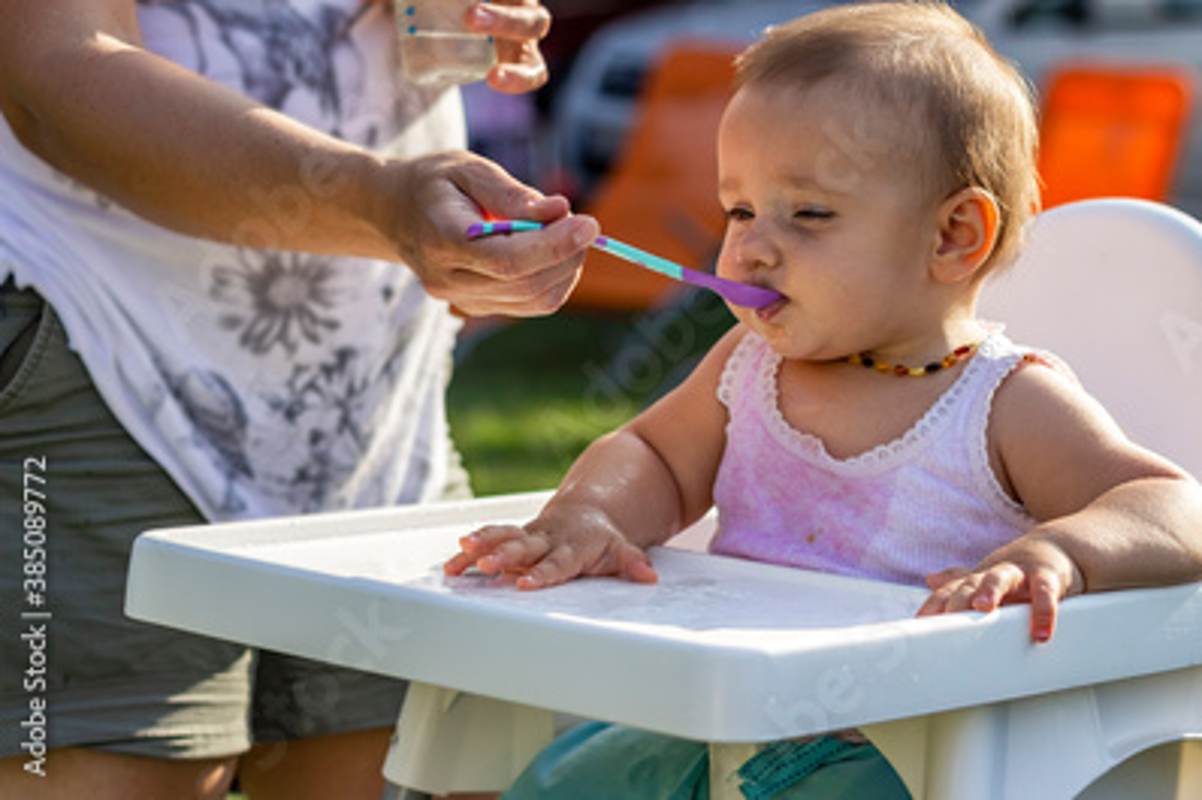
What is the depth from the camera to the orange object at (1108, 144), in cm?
582.4
